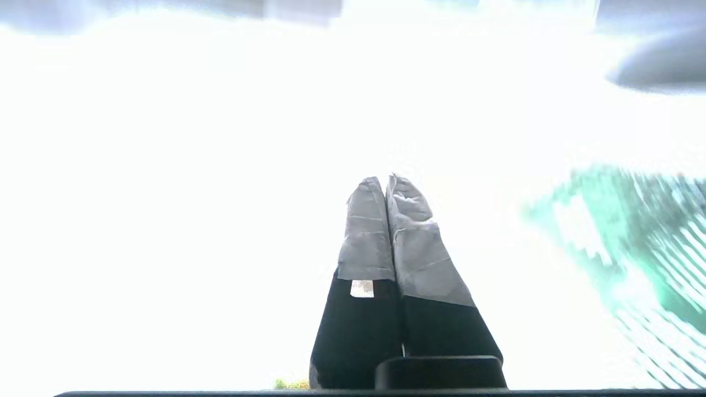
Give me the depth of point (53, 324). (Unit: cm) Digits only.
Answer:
70.6
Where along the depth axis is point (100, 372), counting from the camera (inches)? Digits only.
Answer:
28.8
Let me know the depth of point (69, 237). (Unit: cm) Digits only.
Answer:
66.4
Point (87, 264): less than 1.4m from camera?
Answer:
Yes.
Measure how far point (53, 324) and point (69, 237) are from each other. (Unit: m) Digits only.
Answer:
0.195
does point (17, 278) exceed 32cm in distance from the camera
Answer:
Yes.
